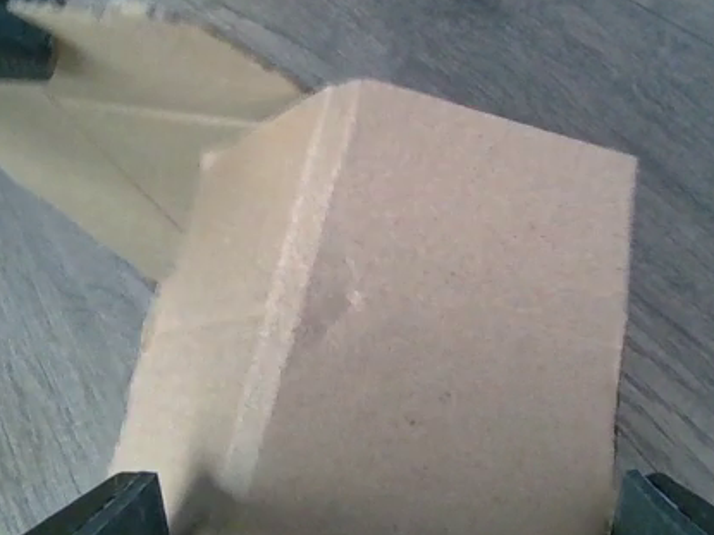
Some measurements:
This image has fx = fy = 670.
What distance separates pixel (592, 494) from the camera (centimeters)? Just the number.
9
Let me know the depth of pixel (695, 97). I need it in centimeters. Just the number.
32
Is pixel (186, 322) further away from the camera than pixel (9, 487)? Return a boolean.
False
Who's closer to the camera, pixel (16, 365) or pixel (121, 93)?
pixel (121, 93)
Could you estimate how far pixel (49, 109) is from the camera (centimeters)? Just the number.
15
